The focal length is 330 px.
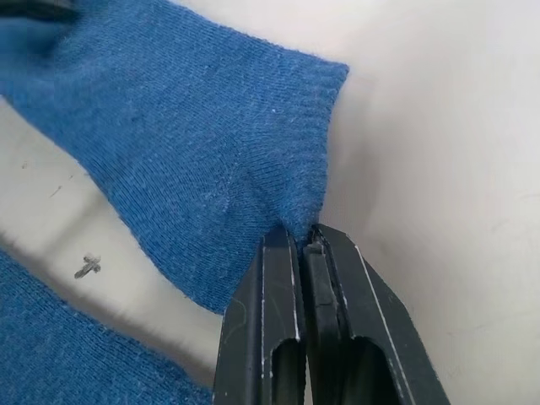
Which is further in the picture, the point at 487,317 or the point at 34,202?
the point at 34,202

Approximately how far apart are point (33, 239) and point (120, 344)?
0.185 feet

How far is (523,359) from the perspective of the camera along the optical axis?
0.291 ft

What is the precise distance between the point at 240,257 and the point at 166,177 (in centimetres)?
3.5

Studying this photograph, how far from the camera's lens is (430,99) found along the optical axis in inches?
4.65

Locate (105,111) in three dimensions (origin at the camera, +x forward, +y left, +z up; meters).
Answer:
(0.115, 0.056, 0.032)

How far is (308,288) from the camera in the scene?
70 millimetres

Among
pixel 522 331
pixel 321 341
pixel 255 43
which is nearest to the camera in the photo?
pixel 321 341

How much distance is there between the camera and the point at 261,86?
4.27 inches

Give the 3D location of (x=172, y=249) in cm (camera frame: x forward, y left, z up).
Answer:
(9.8, 2.7, -1.4)

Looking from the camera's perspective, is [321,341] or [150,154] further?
[150,154]

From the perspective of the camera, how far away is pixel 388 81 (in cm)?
12.1

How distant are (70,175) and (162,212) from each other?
54 millimetres

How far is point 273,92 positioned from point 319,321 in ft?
0.239

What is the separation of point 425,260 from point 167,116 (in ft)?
0.309

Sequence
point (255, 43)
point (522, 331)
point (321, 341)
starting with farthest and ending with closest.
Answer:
1. point (255, 43)
2. point (522, 331)
3. point (321, 341)

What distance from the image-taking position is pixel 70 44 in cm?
13.0

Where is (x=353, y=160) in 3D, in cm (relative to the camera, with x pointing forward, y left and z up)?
(11.0, -2.9, 1.4)

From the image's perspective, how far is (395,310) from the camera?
62 mm

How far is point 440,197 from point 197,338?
0.088m

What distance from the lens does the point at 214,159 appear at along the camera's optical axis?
0.339ft

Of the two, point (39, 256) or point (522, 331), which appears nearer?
point (522, 331)

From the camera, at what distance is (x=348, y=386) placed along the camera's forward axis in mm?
61
